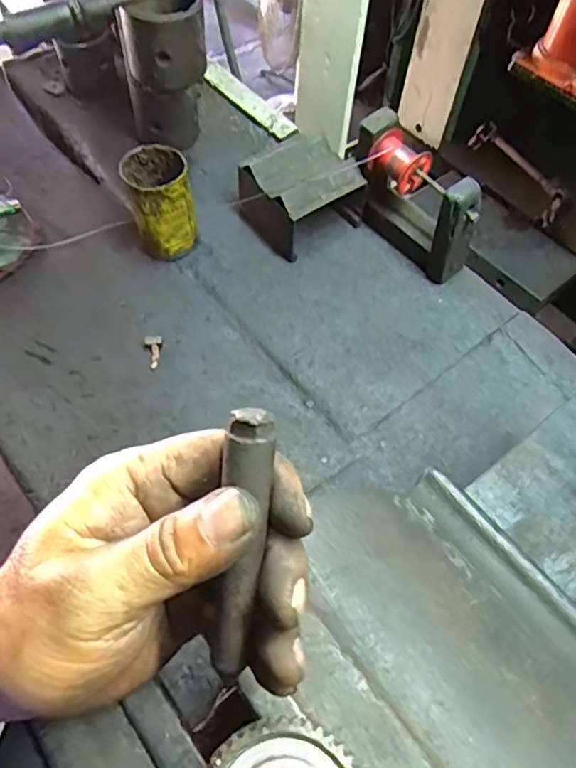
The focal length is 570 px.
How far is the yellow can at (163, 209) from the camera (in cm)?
69.7
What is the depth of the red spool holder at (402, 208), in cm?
68.6
